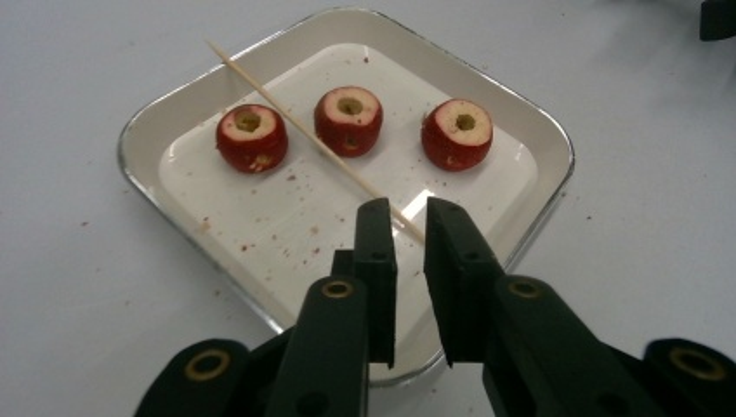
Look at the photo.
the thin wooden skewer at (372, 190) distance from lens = 0.16m
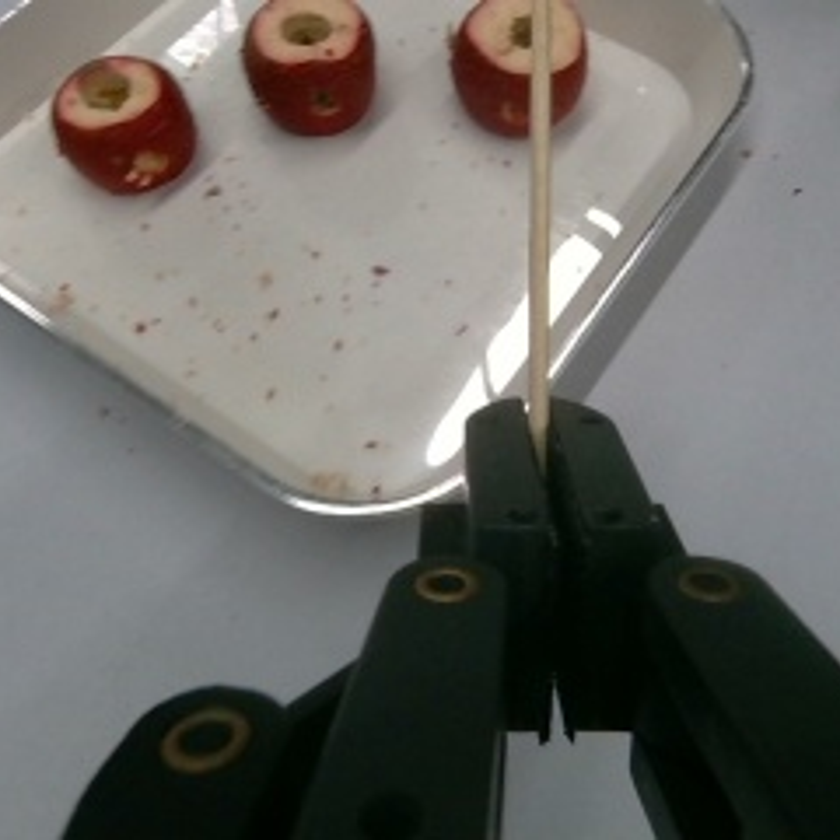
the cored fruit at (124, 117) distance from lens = 0.16m
